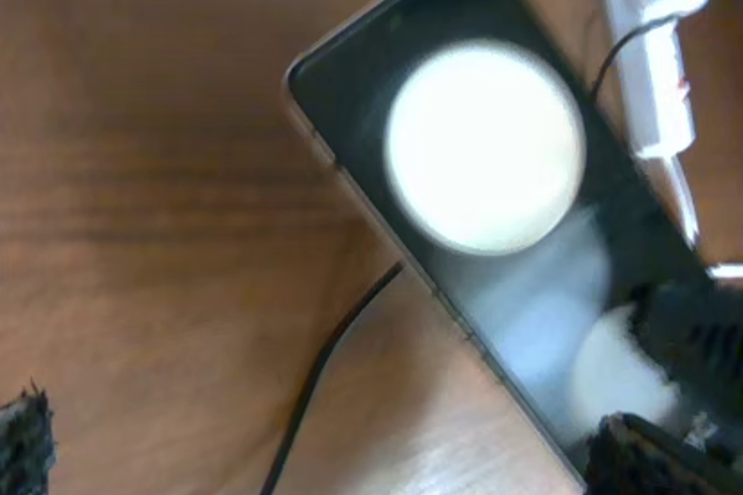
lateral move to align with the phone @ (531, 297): right: 54mm
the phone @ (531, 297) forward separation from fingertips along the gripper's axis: 63mm
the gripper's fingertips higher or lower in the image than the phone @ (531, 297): lower
